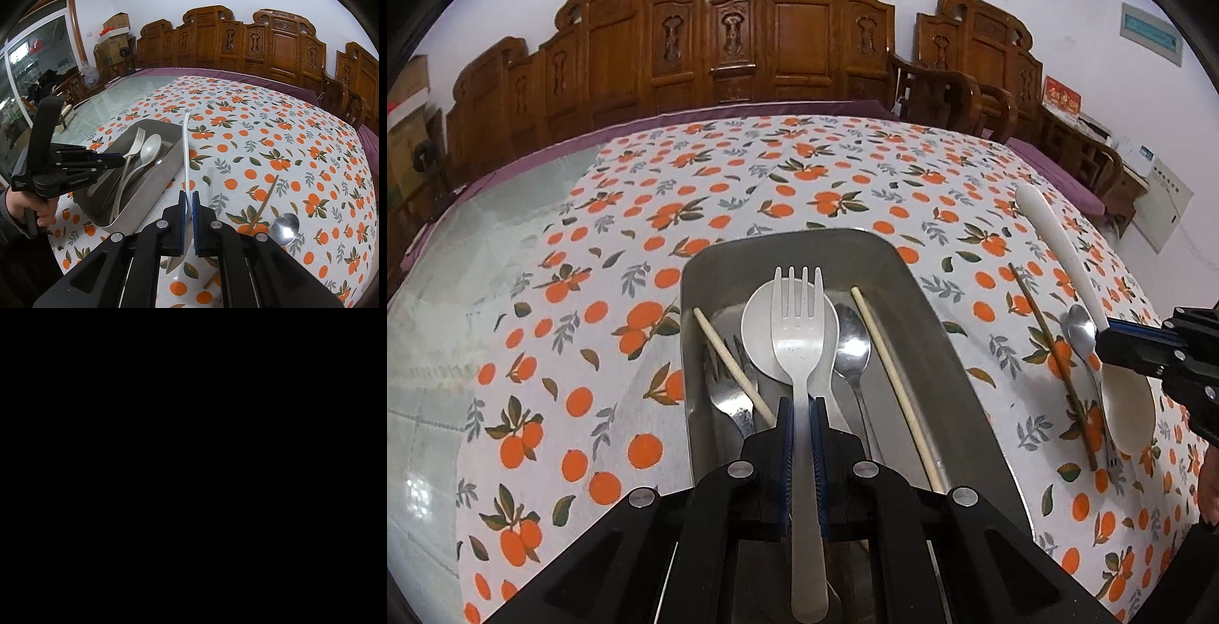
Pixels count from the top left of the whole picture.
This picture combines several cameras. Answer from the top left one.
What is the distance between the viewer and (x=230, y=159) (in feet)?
0.849

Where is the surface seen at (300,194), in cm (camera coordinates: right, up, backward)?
(18.9, -5.8, -18.6)

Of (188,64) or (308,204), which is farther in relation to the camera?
(188,64)

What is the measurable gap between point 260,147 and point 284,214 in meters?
0.150

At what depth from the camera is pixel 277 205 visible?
18.5 cm

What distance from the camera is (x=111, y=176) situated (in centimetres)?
26.0

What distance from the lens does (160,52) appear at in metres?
1.323

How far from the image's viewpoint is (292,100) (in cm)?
40.3

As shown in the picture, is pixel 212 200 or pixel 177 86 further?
pixel 177 86

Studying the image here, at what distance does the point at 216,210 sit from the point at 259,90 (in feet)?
1.611

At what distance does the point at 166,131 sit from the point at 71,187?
0.659ft

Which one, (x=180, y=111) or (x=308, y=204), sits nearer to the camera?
(x=308, y=204)

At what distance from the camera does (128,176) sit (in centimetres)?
24.1

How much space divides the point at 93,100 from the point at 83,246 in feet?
2.676

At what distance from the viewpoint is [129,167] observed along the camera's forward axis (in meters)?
0.271

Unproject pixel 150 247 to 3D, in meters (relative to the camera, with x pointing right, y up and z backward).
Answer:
(-0.019, -0.042, -0.060)

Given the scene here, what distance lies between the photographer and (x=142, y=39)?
4.403ft
